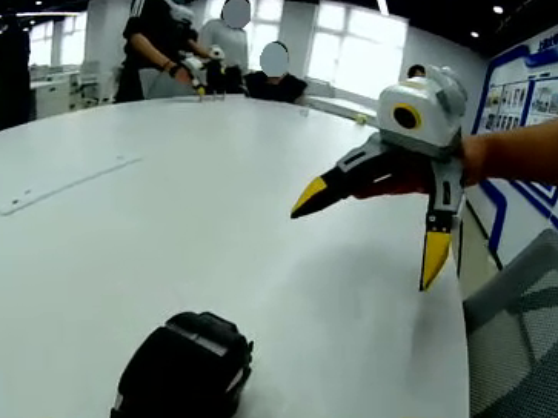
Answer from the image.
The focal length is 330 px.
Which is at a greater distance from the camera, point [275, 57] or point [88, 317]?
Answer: point [275, 57]
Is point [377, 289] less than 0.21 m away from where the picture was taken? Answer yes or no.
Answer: no
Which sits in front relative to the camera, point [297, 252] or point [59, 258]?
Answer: point [59, 258]
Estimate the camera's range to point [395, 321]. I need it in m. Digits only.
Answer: 0.313
